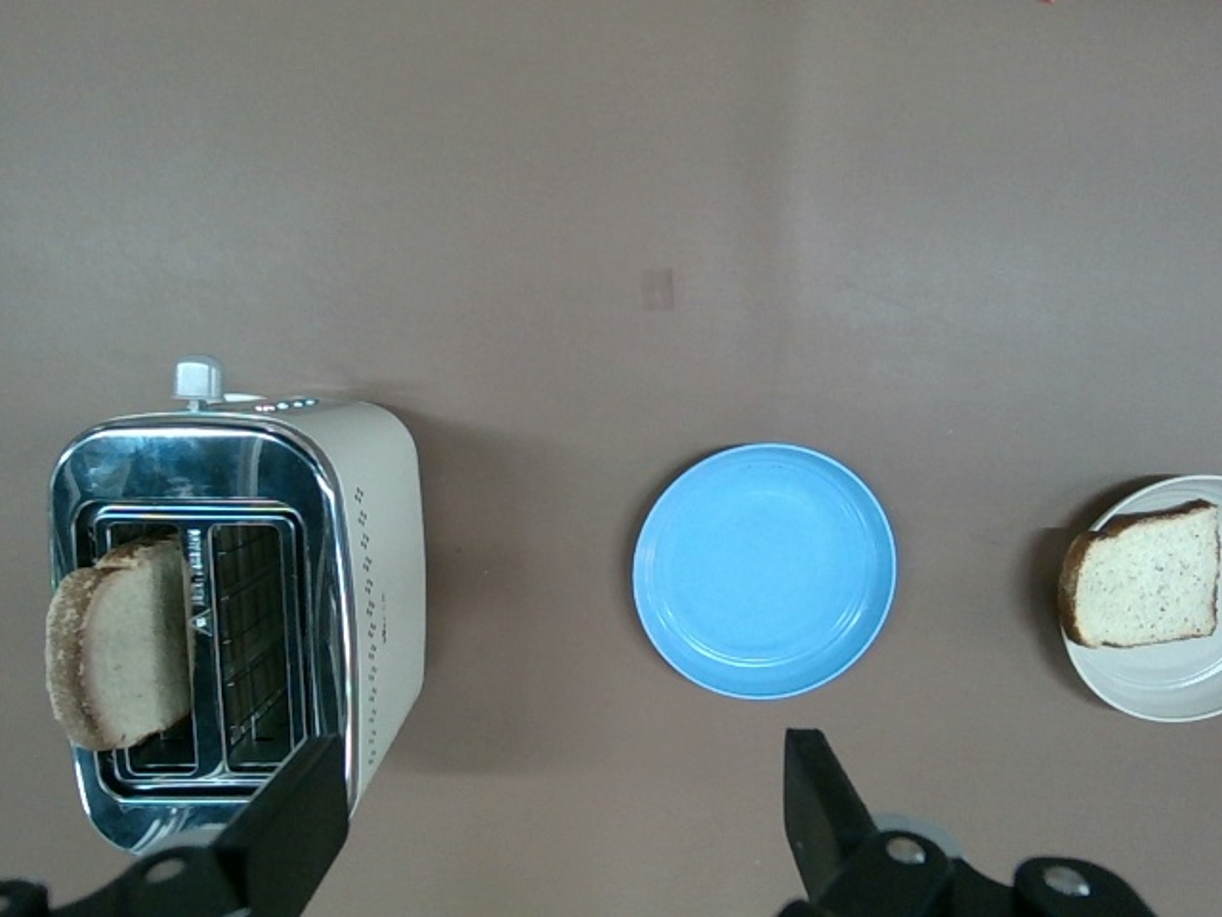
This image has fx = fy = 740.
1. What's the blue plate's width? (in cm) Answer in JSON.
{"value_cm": 19.8}
